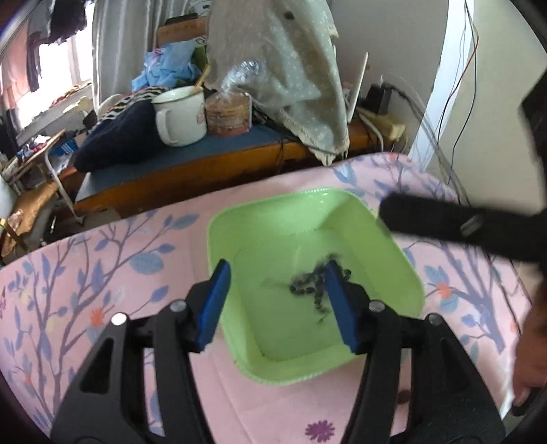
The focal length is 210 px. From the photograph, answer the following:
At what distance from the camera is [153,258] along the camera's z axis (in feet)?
0.723

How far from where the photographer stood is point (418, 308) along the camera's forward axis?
136 mm

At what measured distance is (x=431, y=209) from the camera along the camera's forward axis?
2.80 inches

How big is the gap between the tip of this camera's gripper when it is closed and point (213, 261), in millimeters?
68

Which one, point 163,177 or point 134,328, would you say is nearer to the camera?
point 134,328

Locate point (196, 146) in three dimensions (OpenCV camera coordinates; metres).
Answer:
(-0.132, -0.114, 0.316)

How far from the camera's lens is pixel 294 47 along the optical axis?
24.2cm

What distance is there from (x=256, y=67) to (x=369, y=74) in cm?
33.1

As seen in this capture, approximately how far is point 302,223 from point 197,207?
14.8 centimetres

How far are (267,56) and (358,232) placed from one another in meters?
0.300

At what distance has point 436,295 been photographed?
19.3 cm

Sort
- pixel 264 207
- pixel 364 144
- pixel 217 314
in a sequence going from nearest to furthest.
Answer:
pixel 217 314 → pixel 264 207 → pixel 364 144

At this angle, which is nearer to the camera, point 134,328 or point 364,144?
point 134,328

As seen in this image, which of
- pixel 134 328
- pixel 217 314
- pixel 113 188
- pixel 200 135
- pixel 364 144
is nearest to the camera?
pixel 134 328

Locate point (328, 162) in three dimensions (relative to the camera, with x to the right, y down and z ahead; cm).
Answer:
(9.0, -9.4, 35.7)

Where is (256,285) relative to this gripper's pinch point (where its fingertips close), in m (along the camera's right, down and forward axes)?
(-0.020, 0.036, 0.075)

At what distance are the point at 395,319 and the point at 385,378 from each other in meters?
0.029

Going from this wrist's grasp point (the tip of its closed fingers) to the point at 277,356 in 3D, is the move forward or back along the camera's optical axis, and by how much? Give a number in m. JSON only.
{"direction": "forward", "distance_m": 0.025}

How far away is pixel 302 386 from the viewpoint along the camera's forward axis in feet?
0.453

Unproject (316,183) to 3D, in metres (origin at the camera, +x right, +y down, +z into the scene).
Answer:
(0.062, -0.050, 0.324)

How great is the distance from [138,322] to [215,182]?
0.277 meters

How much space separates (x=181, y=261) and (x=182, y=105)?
223mm

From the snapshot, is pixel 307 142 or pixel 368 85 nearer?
pixel 307 142

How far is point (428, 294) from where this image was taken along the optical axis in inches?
7.70

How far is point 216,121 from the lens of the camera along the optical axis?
0.315 metres

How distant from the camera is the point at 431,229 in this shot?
0.226 feet

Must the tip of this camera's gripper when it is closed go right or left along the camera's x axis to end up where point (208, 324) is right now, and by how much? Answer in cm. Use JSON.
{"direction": "left", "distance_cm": 2.8}
